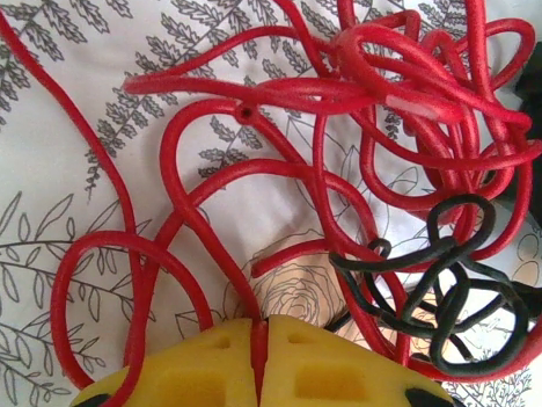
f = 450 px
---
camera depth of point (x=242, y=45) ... 8 centimetres
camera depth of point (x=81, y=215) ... 8 centimetres
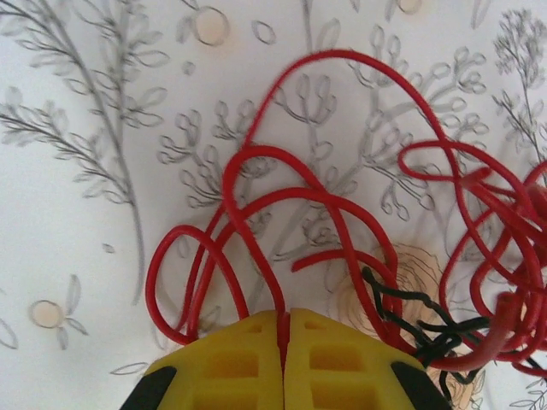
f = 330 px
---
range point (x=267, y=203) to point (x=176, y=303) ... 4 centimetres
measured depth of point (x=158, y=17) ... 8 centimetres
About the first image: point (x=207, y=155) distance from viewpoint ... 9 centimetres
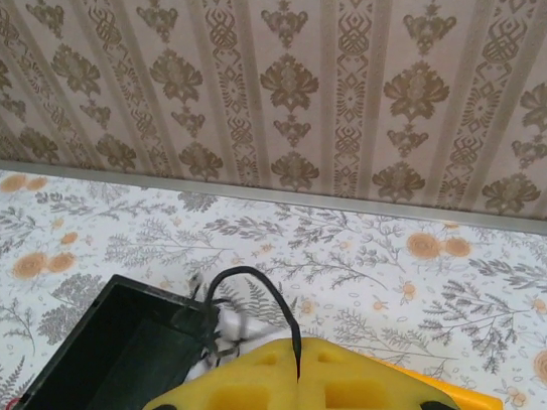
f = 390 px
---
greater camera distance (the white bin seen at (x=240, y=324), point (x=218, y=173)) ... point (x=218, y=173)
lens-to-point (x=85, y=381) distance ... 38 centimetres
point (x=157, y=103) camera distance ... 52 centimetres
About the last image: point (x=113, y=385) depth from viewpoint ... 40 centimetres
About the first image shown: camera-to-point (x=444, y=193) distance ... 9 centimetres
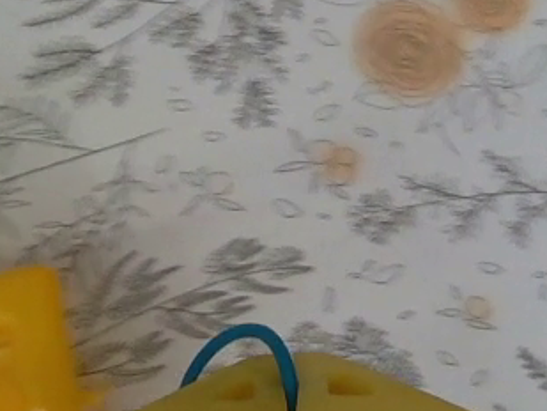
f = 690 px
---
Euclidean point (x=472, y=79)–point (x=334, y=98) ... 5 centimetres
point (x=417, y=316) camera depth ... 23 centimetres
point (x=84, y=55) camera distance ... 23 centimetres
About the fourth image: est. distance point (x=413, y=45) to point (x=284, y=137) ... 6 centimetres
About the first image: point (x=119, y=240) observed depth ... 8 centimetres
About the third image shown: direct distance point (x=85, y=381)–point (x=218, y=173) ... 32 centimetres
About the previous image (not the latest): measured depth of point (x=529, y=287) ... 43 centimetres
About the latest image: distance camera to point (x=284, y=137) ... 23 centimetres
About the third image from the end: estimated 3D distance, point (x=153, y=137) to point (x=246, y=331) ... 6 centimetres
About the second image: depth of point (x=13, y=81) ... 8 centimetres
